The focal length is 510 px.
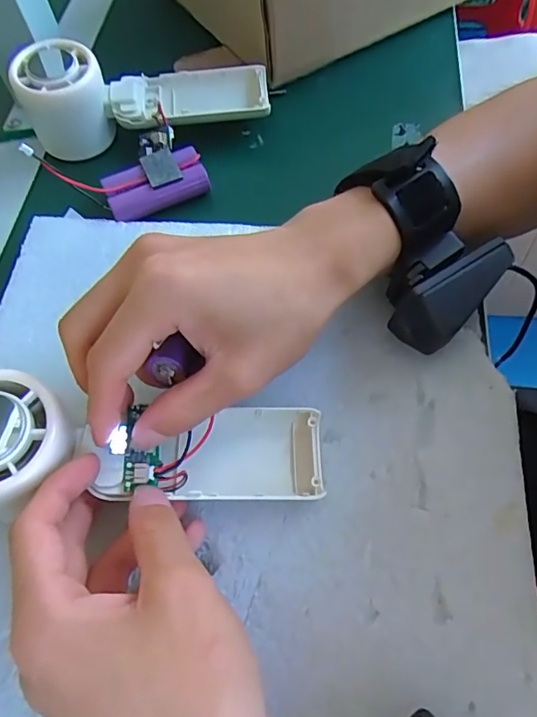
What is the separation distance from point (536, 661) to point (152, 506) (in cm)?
16.3

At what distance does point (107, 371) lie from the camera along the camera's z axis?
192 millimetres

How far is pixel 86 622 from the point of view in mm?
157

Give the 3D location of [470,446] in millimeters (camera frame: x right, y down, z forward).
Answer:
(95, 41, 239)

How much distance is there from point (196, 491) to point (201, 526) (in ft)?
0.061

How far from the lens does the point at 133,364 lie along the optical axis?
0.629 ft

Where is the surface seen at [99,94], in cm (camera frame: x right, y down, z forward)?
(-11.3, -17.7, 34.0)

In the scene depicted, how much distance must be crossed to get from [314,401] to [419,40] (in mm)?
348

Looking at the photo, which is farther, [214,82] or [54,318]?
[214,82]

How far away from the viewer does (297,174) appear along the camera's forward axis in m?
0.418

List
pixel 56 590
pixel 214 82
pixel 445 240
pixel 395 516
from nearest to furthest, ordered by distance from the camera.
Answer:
pixel 56 590
pixel 395 516
pixel 445 240
pixel 214 82

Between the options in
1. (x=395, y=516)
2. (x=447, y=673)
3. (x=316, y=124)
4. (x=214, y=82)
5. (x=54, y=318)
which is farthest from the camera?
(x=316, y=124)

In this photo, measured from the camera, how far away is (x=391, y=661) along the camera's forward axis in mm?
203

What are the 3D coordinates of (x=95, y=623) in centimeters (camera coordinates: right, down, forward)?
(-5.4, 8.2, 15.8)

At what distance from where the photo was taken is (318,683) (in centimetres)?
20.2

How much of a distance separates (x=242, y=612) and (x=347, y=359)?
13.1cm

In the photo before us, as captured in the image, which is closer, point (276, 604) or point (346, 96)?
point (276, 604)

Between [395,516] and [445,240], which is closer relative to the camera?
[395,516]

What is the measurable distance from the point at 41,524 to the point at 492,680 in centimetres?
18.1

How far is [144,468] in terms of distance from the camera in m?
0.217

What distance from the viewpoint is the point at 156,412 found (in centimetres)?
21.1

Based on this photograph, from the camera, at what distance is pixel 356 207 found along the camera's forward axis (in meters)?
0.232

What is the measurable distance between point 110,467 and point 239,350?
0.079 m
